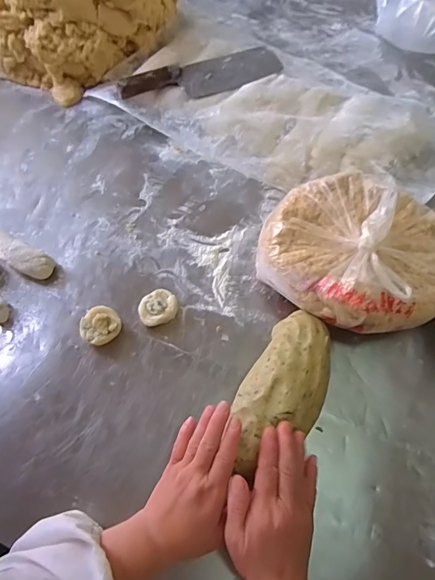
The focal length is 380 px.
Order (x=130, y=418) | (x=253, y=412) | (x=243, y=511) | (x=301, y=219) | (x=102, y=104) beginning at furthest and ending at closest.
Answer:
1. (x=102, y=104)
2. (x=301, y=219)
3. (x=130, y=418)
4. (x=253, y=412)
5. (x=243, y=511)

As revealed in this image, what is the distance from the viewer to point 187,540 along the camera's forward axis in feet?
1.180

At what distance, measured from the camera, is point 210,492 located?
372 millimetres

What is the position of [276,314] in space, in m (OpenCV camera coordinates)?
(0.081, 0.036, 0.541)

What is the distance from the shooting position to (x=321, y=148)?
0.619 meters

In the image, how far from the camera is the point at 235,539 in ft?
1.172

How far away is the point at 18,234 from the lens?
0.580m

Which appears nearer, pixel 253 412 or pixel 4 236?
pixel 253 412

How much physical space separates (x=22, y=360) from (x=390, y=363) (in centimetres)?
49.9

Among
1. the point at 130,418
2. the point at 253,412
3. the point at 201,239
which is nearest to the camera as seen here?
the point at 253,412

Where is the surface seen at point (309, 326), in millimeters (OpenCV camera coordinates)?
(111, 47, 472)

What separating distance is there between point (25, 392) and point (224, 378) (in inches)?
10.30

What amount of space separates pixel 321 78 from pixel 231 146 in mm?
289

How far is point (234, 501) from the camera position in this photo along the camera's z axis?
0.367 m

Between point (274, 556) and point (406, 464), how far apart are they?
0.205 metres

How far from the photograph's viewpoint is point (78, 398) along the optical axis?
18.39 inches

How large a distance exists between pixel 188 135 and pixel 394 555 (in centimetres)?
64.4

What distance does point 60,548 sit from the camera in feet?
1.092

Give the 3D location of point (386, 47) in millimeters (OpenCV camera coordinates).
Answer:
(339, -488, 834)

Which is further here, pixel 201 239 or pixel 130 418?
pixel 201 239

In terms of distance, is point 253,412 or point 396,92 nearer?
point 253,412

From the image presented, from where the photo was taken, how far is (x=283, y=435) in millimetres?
397

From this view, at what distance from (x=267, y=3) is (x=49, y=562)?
3.583ft
